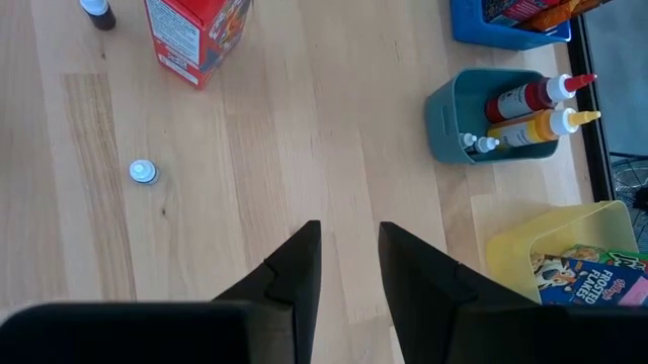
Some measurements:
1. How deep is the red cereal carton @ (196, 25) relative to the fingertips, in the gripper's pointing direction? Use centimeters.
12.5
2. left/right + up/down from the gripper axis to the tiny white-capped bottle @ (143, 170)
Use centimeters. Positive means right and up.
(-15.0, -2.6)
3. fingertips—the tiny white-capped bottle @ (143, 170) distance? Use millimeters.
209
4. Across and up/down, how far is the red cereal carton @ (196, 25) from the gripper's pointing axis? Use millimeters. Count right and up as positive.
(-88, 74)
